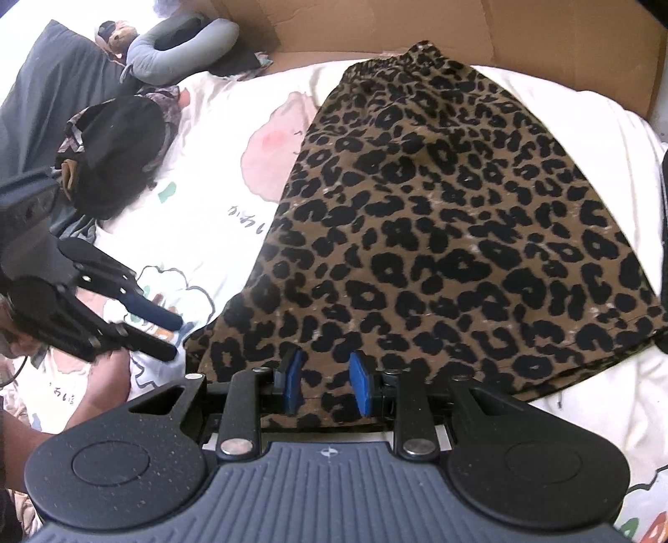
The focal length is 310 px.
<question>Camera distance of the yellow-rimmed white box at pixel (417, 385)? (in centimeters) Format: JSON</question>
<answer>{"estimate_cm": null}</answer>
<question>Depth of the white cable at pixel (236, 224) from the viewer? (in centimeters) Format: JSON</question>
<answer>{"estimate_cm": null}</answer>
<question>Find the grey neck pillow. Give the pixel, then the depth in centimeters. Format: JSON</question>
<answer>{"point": [180, 45], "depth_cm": 47.2}</answer>
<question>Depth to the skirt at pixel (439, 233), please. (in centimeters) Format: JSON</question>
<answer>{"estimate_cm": 20.3}</answer>
